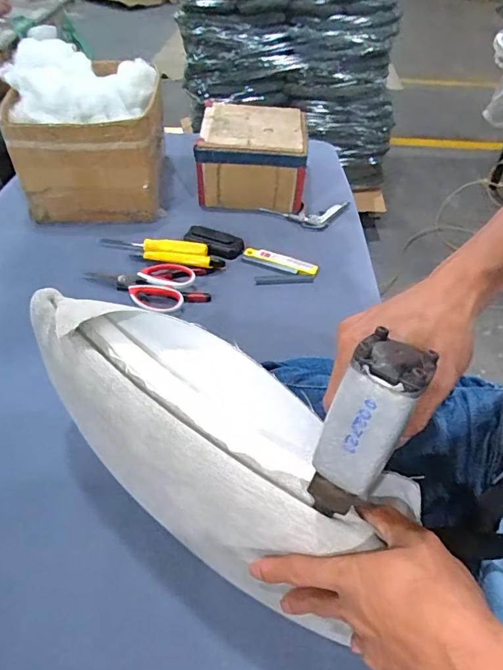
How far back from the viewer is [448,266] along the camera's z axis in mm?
317

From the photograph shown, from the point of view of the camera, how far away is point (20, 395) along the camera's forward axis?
595 millimetres

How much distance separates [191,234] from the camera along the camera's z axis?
0.85 m

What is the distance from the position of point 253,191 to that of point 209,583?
71.7 cm

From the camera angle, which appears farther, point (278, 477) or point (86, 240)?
point (86, 240)

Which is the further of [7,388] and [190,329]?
[7,388]

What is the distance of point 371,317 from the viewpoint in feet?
1.03

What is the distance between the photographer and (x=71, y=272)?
79.3cm

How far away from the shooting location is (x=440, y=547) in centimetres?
28.3

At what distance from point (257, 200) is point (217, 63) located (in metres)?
1.37

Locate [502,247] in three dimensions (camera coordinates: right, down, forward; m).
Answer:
(0.165, -0.057, 0.305)

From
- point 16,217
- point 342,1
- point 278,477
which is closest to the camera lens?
point 278,477

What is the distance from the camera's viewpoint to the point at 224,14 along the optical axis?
6.060 feet

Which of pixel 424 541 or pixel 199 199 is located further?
pixel 199 199

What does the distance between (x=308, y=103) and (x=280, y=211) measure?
53.36 inches

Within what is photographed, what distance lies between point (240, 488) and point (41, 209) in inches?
29.54

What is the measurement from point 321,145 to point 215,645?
6.728 feet

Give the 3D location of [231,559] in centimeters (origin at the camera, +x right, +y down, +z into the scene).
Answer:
(-1.7, 19.6, 41.1)

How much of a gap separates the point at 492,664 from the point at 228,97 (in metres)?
2.23

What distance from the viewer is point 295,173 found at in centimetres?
89.5

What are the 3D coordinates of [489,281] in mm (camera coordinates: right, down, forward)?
(155, -35, 303)

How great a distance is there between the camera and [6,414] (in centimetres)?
57.2

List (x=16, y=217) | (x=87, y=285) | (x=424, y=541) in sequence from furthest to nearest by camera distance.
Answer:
(x=16, y=217) → (x=87, y=285) → (x=424, y=541)
